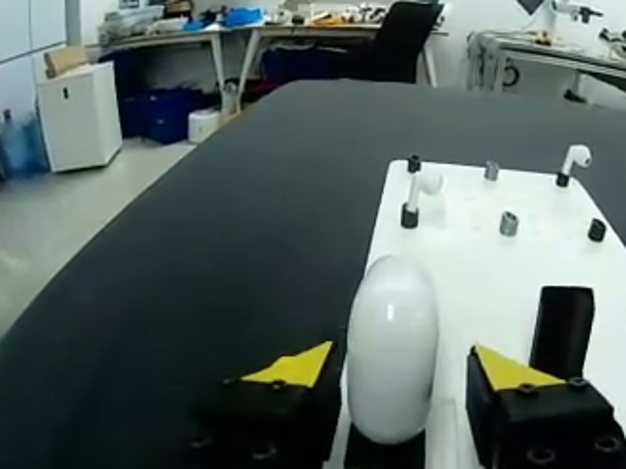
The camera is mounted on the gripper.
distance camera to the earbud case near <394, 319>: 9.4 centimetres
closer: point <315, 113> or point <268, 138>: Point <268, 138>
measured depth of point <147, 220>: 27.2 centimetres
